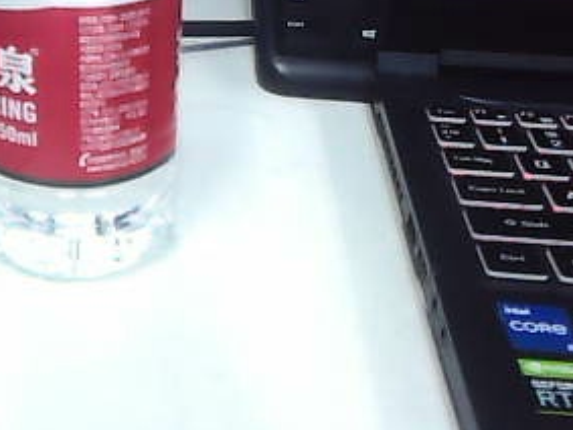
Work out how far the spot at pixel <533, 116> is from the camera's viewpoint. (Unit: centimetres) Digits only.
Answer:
36.0
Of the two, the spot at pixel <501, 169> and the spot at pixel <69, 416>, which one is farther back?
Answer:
spot at pixel <501, 169>
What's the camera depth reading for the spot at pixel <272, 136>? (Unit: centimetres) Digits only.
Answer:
36.8
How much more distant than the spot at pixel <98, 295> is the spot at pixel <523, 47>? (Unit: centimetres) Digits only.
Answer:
11.4
